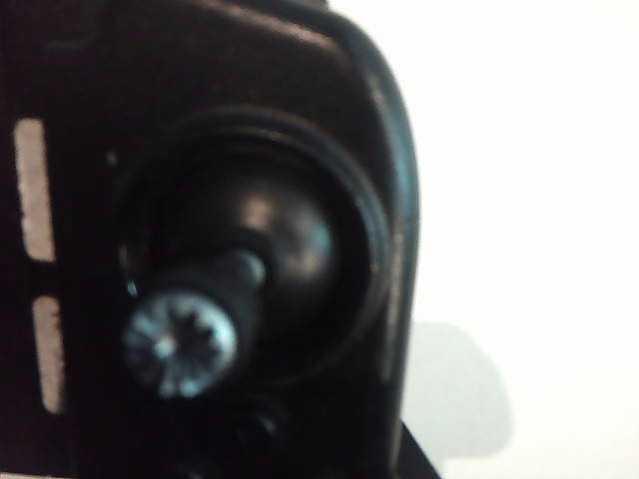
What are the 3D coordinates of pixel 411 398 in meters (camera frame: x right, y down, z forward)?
(0.020, 0.038, 0.107)

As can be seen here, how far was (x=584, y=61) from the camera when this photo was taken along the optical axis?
0.264 feet

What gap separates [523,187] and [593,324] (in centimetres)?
3.5

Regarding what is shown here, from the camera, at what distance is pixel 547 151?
8.6cm

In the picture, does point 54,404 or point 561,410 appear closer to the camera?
point 54,404

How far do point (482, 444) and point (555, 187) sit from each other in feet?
0.208

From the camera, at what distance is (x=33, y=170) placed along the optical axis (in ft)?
0.201

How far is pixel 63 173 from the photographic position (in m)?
0.061

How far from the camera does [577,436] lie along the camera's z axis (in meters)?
0.107

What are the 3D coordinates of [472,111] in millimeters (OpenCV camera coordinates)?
(27, -24, 84)

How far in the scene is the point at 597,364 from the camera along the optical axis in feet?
0.329

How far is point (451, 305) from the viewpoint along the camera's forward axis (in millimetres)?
98

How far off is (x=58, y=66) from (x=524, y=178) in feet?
0.259

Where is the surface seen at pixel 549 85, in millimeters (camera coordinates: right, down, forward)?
(40, -27, 82)

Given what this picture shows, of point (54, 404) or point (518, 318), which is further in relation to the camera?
point (518, 318)

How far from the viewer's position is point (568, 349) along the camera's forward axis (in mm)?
99

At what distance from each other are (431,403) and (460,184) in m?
0.052

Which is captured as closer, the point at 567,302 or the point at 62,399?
the point at 62,399

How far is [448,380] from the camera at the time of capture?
10.4cm
